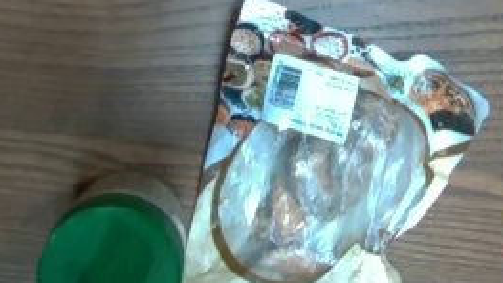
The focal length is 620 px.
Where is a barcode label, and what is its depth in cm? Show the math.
Location: (314, 90)
Edge pixels: (267, 87), (353, 109)
Span in pixels = √((353 - 267)² + (109 - 87)²) = 89 px
True span ≈ 4.8 cm
Distance from the camera = focal length · true span / span in pixels = 620 · 4.8 / 89 = 33.4 cm
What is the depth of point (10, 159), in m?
0.356
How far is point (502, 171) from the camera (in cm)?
38.7
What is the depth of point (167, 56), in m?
0.362
